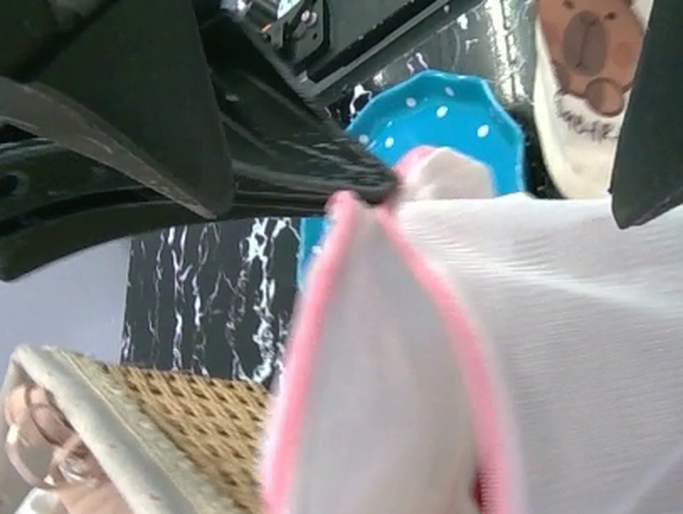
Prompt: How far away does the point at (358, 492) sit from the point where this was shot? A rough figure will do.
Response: From where the picture was taken, the point at (358, 492) is about 16 centimetres away.

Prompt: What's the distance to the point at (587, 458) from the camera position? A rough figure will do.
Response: The camera sees the point at (587, 458) at a depth of 18 centimetres.

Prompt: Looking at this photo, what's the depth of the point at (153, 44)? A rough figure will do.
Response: The distance between the lens and the point at (153, 44) is 10 centimetres.

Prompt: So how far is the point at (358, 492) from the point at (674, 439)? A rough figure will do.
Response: The point at (358, 492) and the point at (674, 439) sit about 10 centimetres from each other.

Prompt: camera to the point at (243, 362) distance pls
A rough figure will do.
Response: The estimated depth of the point at (243, 362) from the camera is 56 centimetres.

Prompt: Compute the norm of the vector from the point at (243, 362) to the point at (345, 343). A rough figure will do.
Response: Measured in 3D, the distance from the point at (243, 362) to the point at (345, 343) is 40 centimetres.

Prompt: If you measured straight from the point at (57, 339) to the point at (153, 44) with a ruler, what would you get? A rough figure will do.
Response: Measured point to point, the point at (57, 339) and the point at (153, 44) are 72 centimetres apart.

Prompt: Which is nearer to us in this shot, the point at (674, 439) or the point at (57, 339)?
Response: Of the point at (674, 439) and the point at (57, 339), the camera is closer to the point at (674, 439).

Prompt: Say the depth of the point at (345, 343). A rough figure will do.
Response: The point at (345, 343) sits 17 centimetres from the camera.

